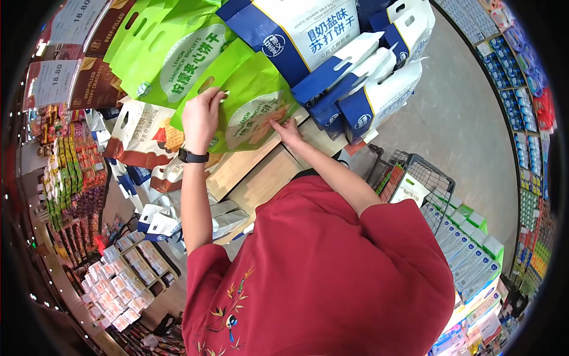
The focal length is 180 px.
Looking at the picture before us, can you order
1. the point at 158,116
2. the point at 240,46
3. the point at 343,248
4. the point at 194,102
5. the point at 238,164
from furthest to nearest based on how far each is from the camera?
1. the point at 238,164
2. the point at 158,116
3. the point at 240,46
4. the point at 194,102
5. the point at 343,248

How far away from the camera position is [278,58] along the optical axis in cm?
34.4

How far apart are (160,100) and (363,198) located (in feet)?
1.85

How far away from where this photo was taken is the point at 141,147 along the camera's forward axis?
47.7cm

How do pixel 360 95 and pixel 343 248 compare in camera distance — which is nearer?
pixel 343 248

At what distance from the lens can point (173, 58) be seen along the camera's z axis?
11.10 inches

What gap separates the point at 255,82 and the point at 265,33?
11.8 cm

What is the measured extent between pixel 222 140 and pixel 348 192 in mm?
355

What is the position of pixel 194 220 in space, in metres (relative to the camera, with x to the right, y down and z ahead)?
(-0.188, 0.095, 0.351)

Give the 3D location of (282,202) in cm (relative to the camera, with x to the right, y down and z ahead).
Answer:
(-0.1, 6.7, 46.9)

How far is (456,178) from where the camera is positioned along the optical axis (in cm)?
121.6

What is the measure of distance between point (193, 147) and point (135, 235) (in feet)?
10.76

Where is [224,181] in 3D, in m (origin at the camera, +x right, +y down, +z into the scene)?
(-0.265, 0.025, 0.800)

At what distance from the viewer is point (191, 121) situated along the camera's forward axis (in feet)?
1.01

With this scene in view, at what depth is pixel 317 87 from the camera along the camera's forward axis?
37.3cm

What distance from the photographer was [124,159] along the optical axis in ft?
1.49

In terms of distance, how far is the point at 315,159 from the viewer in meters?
0.53

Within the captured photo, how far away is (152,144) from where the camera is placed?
496 mm

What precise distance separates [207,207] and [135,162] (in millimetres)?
390

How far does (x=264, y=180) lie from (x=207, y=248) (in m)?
0.57

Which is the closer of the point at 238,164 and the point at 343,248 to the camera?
the point at 343,248

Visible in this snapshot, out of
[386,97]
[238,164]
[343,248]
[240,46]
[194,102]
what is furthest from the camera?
[238,164]

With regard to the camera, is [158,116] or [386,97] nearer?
[386,97]
